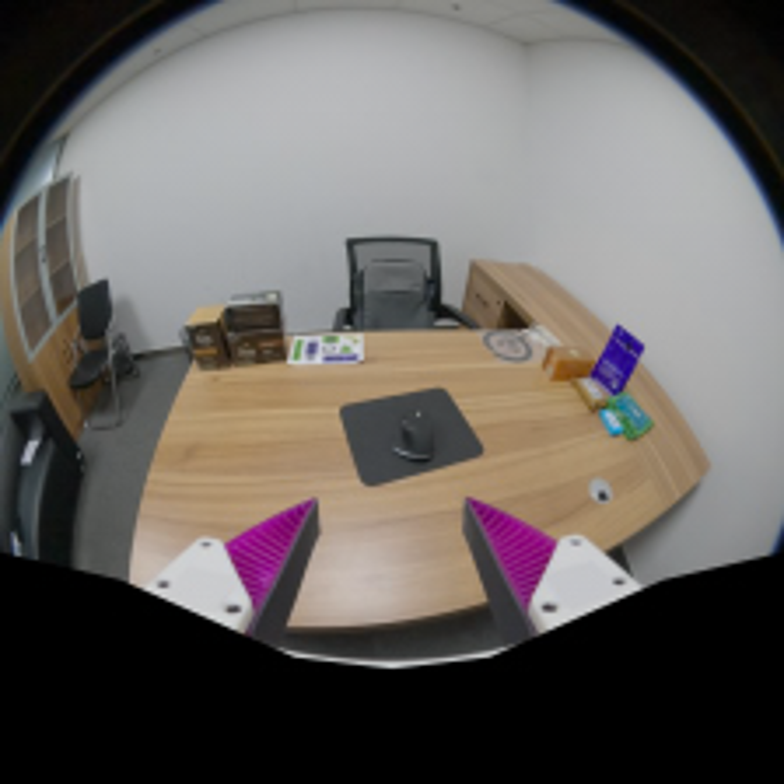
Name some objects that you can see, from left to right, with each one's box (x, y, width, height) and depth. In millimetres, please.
dark brown box: [186, 304, 45, 67], 630 mm
dark brown box: [224, 290, 60, 42], 659 mm
dark brown box: [228, 329, 59, 39], 709 mm
black office chair: [332, 238, 144, 94], 1193 mm
black mouse pad: [340, 388, 143, 98], 623 mm
black computer mouse: [392, 410, 42, 52], 585 mm
orange box: [542, 346, 53, 36], 747 mm
blue box: [592, 326, 52, 70], 712 mm
green packet: [606, 392, 48, 49], 644 mm

